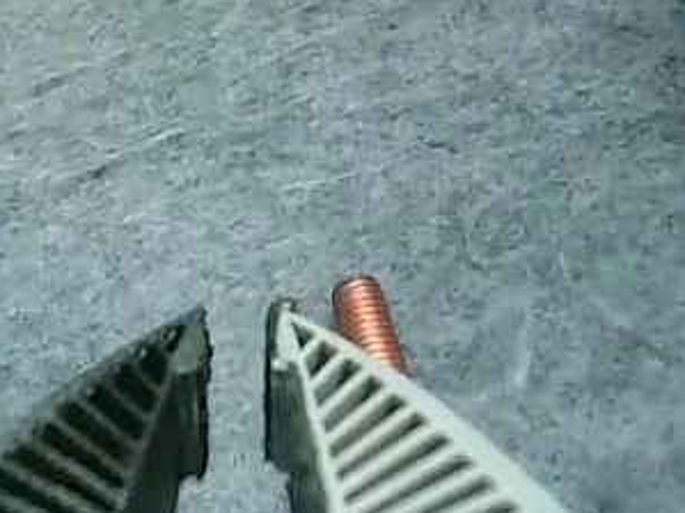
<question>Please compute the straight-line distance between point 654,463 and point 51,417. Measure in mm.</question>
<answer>Roughly 115 mm</answer>
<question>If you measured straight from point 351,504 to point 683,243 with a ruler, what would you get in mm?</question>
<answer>Roughly 116 mm</answer>
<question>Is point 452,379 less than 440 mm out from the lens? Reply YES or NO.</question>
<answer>YES</answer>
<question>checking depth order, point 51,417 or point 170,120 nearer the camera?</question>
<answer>Point 51,417</answer>
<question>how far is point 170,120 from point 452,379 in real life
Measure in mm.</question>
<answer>Roughly 82 mm</answer>
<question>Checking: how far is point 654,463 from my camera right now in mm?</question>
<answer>Roughly 183 mm</answer>
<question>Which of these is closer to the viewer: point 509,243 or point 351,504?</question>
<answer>Point 351,504</answer>
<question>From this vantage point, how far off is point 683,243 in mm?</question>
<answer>Roughly 198 mm</answer>
